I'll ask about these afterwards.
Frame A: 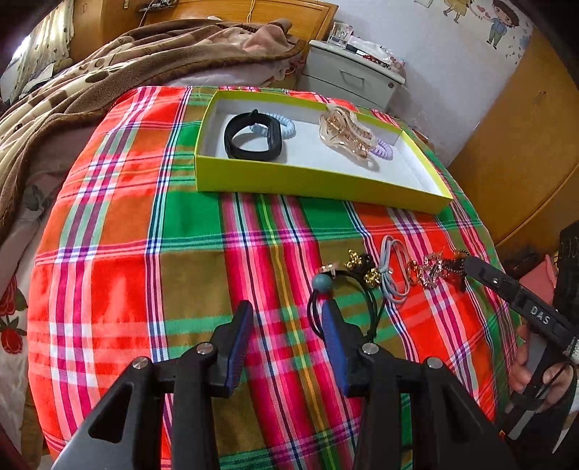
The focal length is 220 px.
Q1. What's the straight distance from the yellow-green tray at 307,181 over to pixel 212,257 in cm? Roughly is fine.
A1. They're about 9 cm apart.

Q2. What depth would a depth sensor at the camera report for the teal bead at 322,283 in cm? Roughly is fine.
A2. The teal bead at 322,283 sits about 14 cm away.

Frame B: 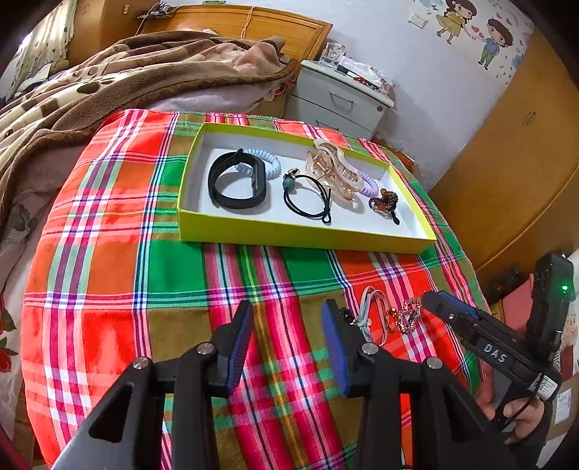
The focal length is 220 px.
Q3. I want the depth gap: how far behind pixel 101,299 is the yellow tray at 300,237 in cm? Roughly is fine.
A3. 7 cm, approximately.

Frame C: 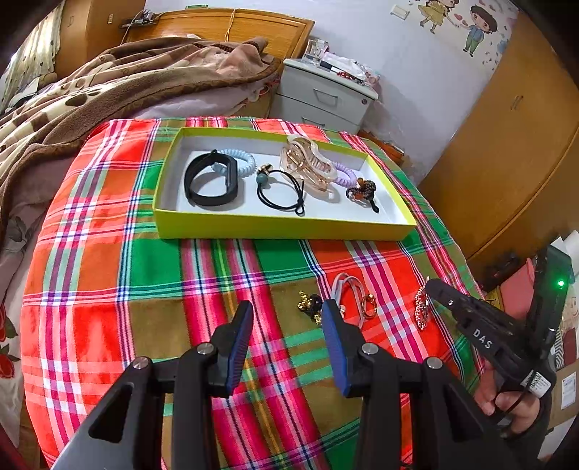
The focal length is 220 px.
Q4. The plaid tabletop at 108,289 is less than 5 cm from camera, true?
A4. no

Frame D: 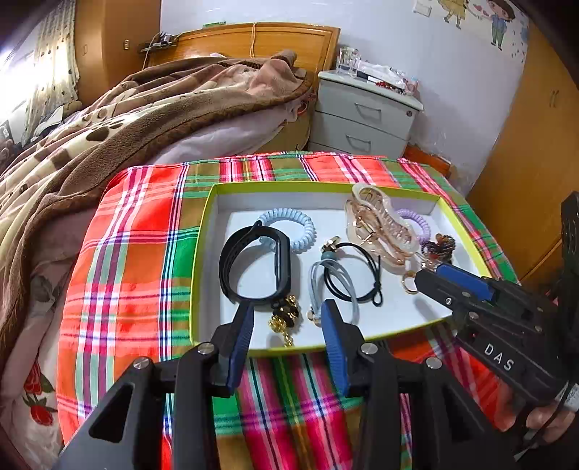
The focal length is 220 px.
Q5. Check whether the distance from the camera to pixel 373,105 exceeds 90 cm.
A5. no

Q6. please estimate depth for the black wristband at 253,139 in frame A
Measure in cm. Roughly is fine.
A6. Approximately 21 cm.

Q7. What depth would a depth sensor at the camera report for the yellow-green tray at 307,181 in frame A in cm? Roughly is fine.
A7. Roughly 17 cm.

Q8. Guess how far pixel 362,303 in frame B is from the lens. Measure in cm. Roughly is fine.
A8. Roughly 16 cm.

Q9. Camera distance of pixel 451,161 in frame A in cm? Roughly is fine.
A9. That's 110 cm.

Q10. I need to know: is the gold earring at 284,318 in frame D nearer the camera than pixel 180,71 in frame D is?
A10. yes

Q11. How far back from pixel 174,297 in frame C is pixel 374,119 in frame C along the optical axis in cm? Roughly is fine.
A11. Pixel 374,119 in frame C is 79 cm farther back.

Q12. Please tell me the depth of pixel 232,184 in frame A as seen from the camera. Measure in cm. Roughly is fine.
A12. Approximately 16 cm.

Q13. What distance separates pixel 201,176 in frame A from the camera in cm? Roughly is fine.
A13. Its depth is about 15 cm.

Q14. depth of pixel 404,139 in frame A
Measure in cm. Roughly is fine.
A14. About 28 cm.

